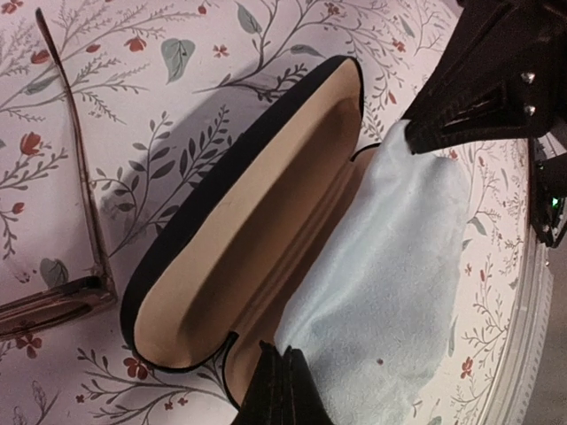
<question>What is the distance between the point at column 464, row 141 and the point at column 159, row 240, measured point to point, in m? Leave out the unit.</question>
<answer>0.133</answer>
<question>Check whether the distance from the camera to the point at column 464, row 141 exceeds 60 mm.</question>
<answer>yep</answer>
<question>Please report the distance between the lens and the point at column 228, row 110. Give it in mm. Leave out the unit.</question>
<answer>151</answer>
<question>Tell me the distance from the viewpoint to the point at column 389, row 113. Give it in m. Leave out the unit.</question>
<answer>0.207</answer>
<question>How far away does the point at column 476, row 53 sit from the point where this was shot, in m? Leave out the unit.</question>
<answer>0.093</answer>
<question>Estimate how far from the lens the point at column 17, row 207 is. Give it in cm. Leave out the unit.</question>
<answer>9.7</answer>
